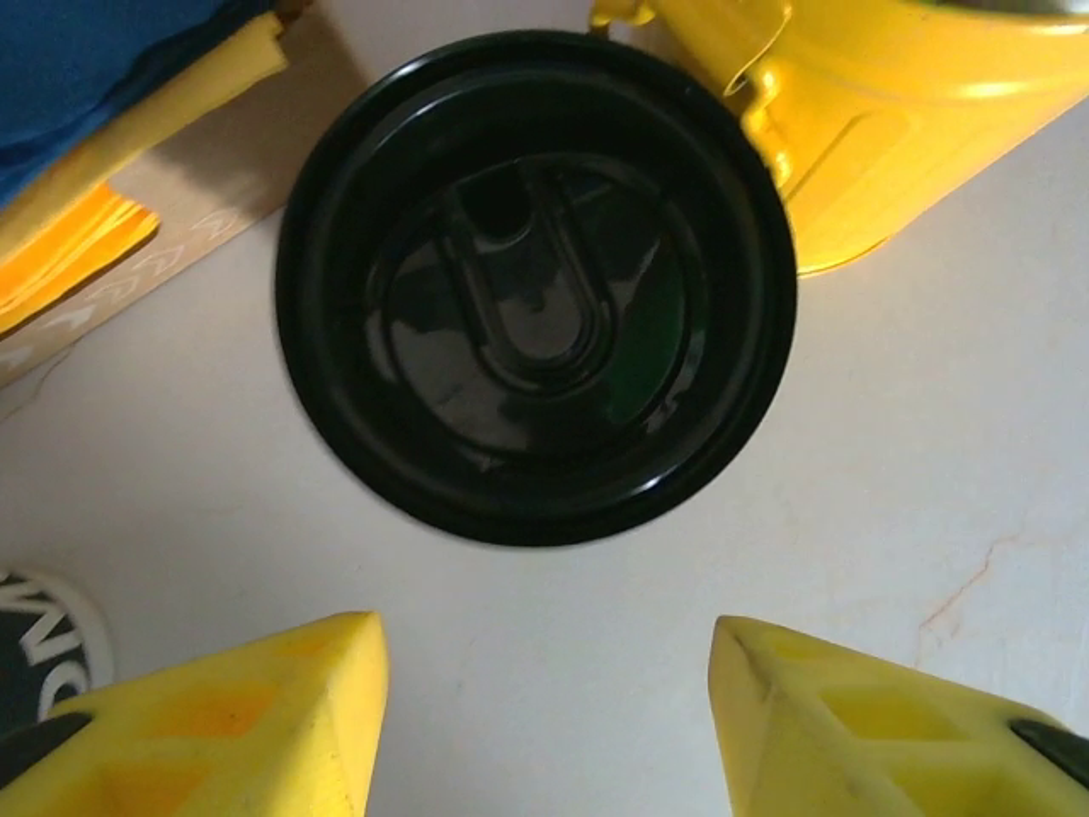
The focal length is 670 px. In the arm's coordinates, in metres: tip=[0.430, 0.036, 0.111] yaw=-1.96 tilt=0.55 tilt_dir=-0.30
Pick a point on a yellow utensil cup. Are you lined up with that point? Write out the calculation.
Yellow utensil cup: pixel (885, 119)
Where the gripper would land: (565, 557)
Error right in the image ≈ 0.048 m
Error up in the image ≈ 0.076 m
Image right, in the arm's axes = (cos(yaw), sin(yaw)) = (cos(-1.96), sin(-1.96)) = (-0.379, -0.925)
Image up, in the arm's axes = (-sin(yaw), cos(yaw)) = (0.925, -0.379)
Move = error right × image right + error up × image up = 0.048 × (-0.379, -0.925) + 0.076 × (0.925, -0.379) = (0.052, -0.073) m
Goal = tip + move = (0.430, 0.036) + (0.052, -0.073) = (0.482, -0.037) m
Distance to move = √(0.052² + (-0.073)²) = 0.090 m
Lined up (within 0.02 m)? 0.090 ≥ 0.02, so no
